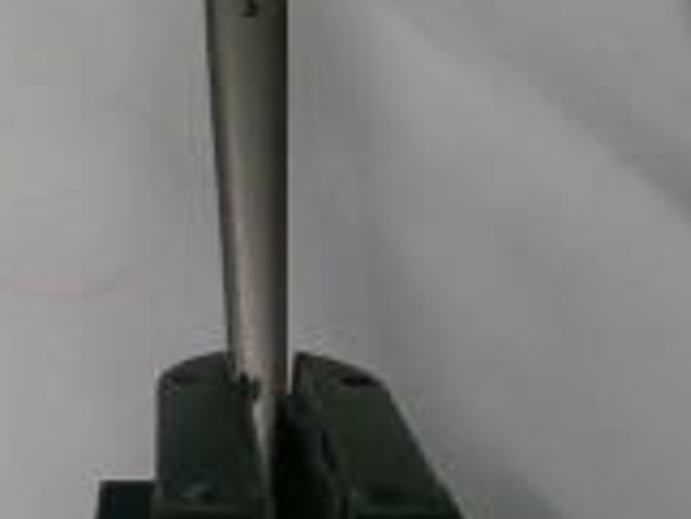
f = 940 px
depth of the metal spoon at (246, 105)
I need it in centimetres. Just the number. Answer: 10
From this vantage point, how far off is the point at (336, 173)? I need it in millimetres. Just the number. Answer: 160
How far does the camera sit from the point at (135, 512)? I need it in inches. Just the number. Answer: 3
